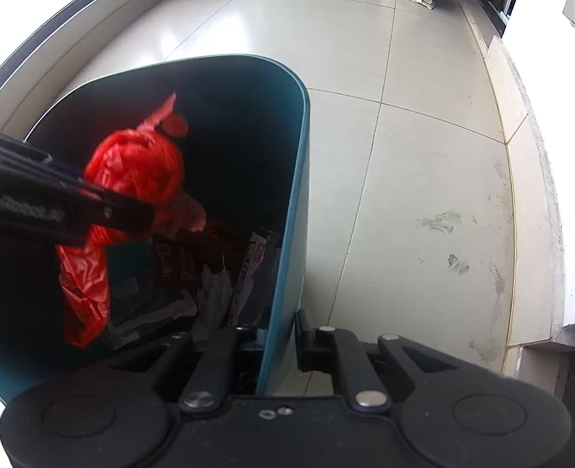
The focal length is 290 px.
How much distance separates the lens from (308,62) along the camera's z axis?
575 mm

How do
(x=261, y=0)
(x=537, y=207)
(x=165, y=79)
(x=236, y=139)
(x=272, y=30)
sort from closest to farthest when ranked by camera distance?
1. (x=165, y=79)
2. (x=236, y=139)
3. (x=537, y=207)
4. (x=272, y=30)
5. (x=261, y=0)

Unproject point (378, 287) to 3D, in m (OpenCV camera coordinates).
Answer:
(0.118, 0.069, 0.364)

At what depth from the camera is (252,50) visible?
2.030 feet

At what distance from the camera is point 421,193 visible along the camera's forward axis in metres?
0.415

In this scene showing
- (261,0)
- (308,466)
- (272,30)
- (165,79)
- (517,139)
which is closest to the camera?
(308,466)

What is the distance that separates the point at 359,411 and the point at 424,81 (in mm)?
672

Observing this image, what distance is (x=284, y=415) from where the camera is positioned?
52 millimetres

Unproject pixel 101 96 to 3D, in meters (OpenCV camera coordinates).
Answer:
(-0.128, -0.096, 0.155)

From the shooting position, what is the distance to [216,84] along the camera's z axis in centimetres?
14.6

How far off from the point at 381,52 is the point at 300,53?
0.199m

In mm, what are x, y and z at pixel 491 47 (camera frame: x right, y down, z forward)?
(542, -510, 514)

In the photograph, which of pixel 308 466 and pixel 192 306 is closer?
pixel 308 466

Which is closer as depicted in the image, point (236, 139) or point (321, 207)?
point (236, 139)

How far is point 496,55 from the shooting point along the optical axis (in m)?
0.489

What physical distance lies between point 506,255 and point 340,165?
30.5 centimetres

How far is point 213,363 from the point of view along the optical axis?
0.072m

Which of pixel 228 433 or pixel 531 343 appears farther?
pixel 531 343

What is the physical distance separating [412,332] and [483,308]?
11.9 cm

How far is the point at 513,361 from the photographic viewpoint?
27.6cm

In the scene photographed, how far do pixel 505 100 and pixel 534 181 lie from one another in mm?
252

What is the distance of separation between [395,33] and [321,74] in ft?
1.049

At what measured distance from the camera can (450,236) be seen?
0.382 metres
